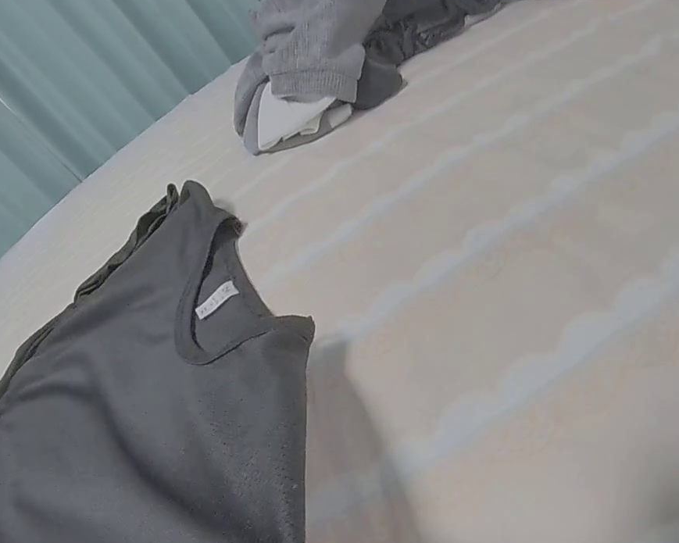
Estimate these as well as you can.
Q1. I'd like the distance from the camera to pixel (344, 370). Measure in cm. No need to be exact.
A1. Approx. 18 cm.

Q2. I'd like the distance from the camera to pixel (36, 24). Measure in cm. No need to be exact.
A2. Approx. 114 cm.

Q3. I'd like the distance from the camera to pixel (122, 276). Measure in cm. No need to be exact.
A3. Approx. 33 cm.

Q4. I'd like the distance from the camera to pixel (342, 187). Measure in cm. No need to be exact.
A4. Approx. 30 cm.

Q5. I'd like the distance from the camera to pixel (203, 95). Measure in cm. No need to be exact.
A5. Approx. 101 cm.

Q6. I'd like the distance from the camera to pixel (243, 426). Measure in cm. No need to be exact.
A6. Approx. 15 cm.

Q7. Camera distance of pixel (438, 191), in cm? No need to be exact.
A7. Approx. 25 cm.

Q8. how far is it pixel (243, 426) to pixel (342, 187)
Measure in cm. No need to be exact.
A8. Approx. 20 cm.

